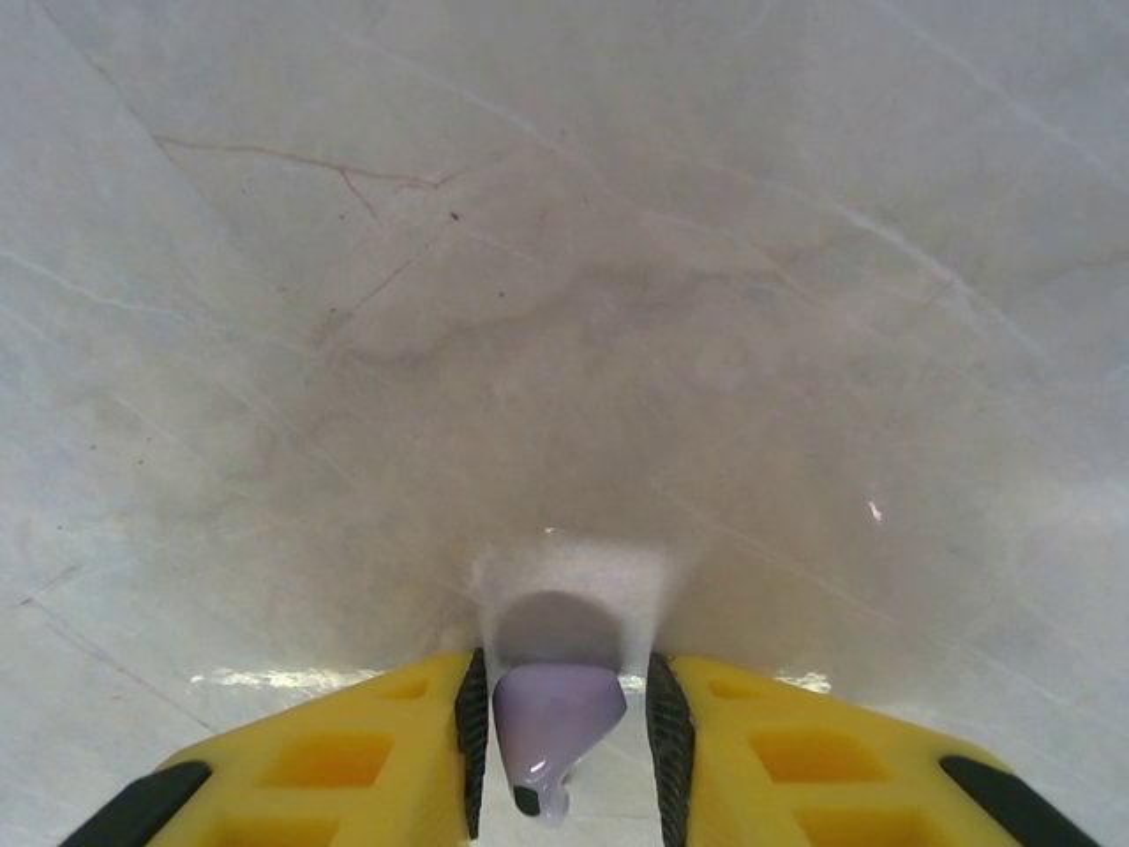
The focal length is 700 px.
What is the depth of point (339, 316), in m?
0.072
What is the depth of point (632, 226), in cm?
6.5
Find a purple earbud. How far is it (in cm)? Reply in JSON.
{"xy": [551, 715], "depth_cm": 8.5}
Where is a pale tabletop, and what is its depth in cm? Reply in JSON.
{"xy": [531, 265], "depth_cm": 6.8}
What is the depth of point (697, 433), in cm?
7.5
